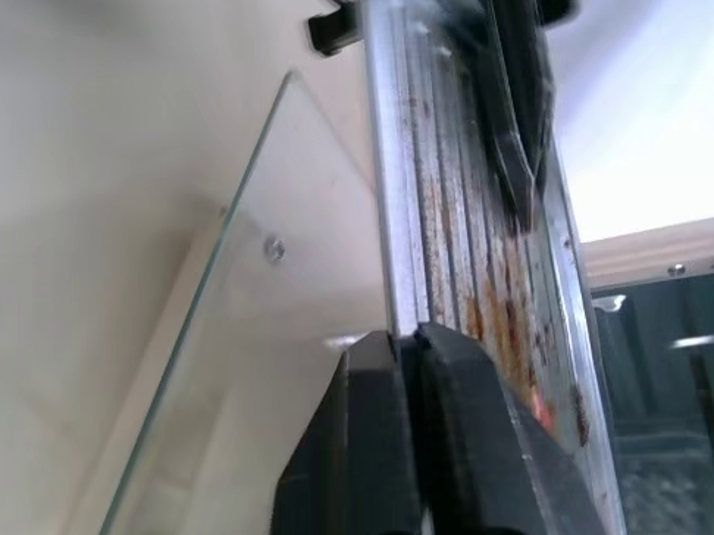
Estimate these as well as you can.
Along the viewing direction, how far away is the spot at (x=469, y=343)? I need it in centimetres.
About 8.1 centimetres.
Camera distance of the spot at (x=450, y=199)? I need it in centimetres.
That's 13.1 centimetres.
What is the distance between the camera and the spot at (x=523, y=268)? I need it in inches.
Around 6.1 inches.
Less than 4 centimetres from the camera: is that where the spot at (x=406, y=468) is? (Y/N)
N.
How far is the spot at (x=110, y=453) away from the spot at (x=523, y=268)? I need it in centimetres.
13.6 centimetres or so.
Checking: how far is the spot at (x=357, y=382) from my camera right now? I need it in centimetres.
The spot at (x=357, y=382) sits about 7.3 centimetres away.
